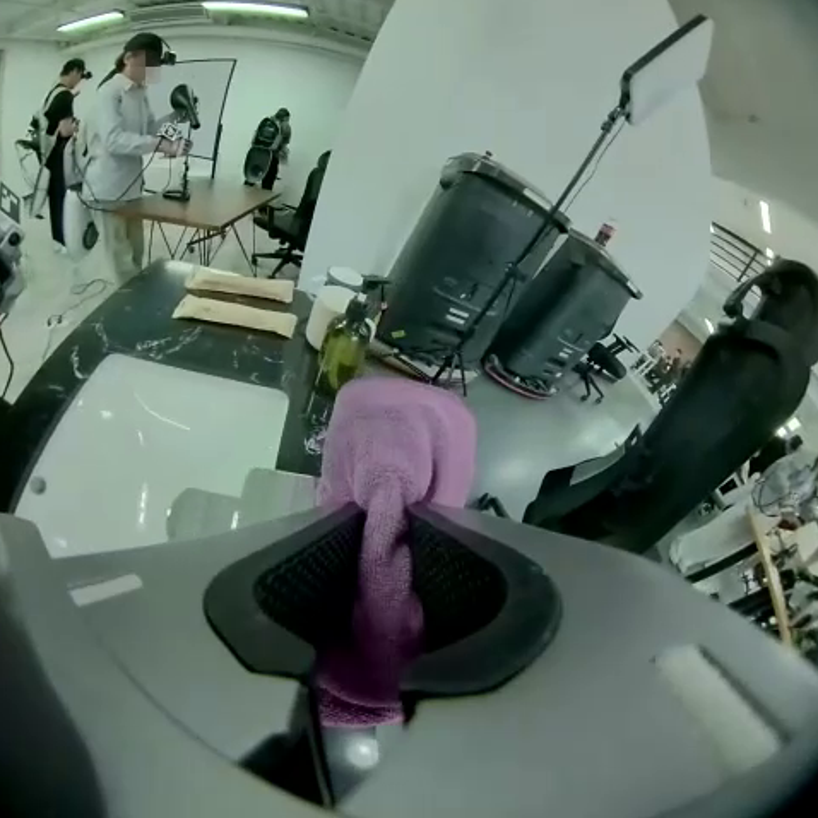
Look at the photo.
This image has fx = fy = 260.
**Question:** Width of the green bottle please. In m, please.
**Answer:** I'd estimate 0.058 m.

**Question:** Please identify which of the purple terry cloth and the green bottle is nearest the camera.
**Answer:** Looks like the purple terry cloth.

